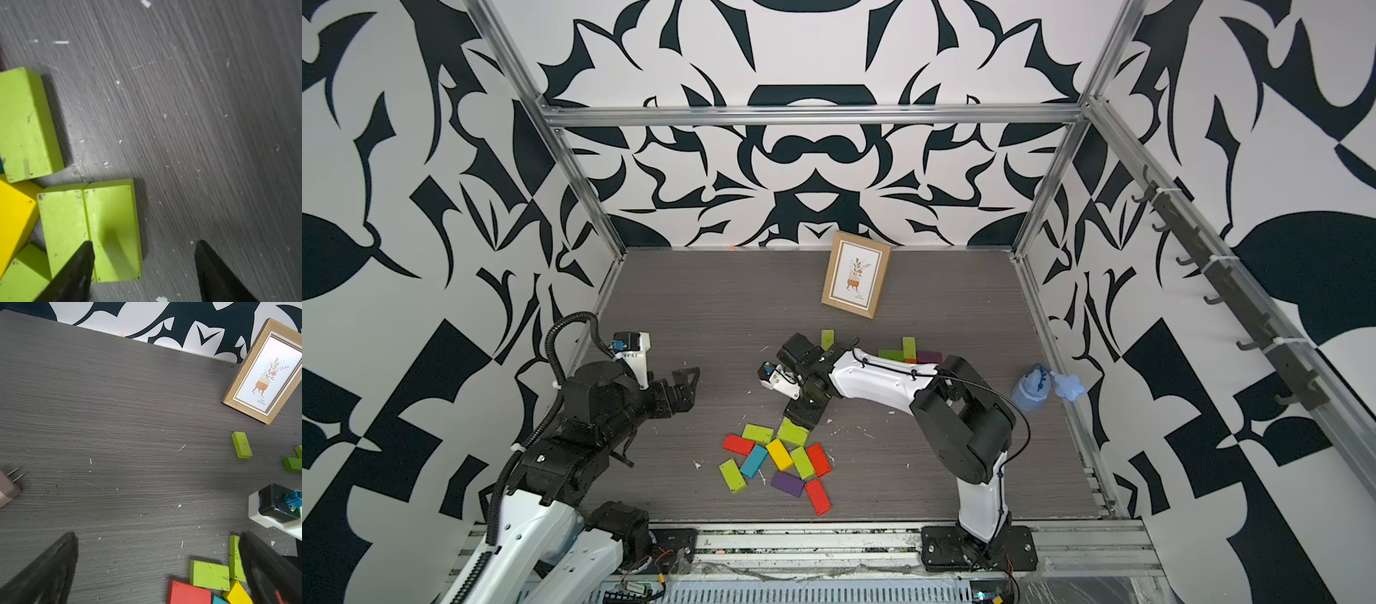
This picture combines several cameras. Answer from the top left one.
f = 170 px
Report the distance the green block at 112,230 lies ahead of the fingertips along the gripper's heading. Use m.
0.011 meters
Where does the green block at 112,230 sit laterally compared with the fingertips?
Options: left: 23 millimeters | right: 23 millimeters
left: 23 millimeters
